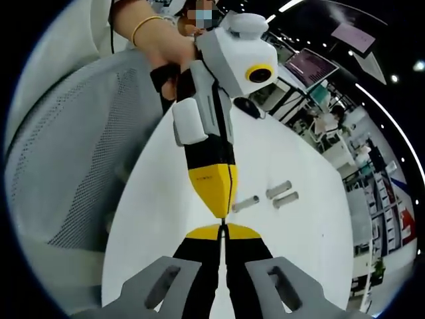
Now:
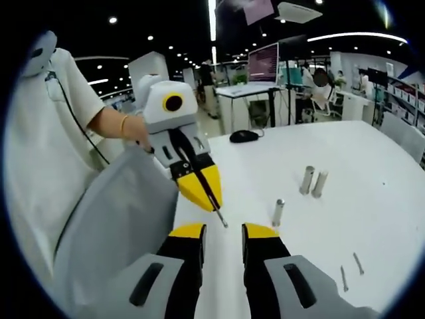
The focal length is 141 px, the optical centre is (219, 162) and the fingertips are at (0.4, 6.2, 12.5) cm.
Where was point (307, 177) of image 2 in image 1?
[280, 188]
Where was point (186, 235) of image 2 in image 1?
[203, 237]
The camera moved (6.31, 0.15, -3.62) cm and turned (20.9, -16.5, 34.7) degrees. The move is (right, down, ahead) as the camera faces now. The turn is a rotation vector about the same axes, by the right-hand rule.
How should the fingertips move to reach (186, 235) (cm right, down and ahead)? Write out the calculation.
Same point in image 1: (203, 237)
Lens distortion: noticeable, but triangulation still works here
With the camera's turn undone = (203, 237) rotated by (-20.9, 16.5, -34.7) degrees = (329, 308)
Parallax in x = 329 − 186 = 143 px
Pixels from centre = 329 − 219 = 110 px
Depth = (focal length × move right − pixels from centre × move ahead) / parallax = (141 × 6.31 − 110 × (-3.62)) / 143 = (889.71 − (-398.2)) / 143 = 1287.91 / 143 = 9.0 cm
Right of the camera ≈ -2.4 cm
Down from the camera ≈ 5.3 cm
From the fingertips = (right, down, depth) − fingertips = (-2.4, 5.3, 9.0) − (0.4, 6.2, 12.5) = (-2.8, -0.9, -3.5) cm
Would closing now pinch that exact spot? maybe
